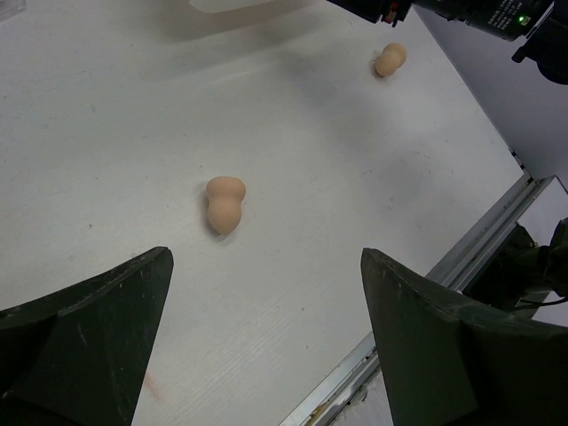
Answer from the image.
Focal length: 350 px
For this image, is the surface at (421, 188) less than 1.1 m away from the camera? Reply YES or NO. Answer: YES.
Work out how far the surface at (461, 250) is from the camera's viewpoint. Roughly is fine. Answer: 0.50 m.
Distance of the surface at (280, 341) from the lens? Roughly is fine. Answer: 0.35 m.
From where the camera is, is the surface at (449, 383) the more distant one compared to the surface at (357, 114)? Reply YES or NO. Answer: NO.
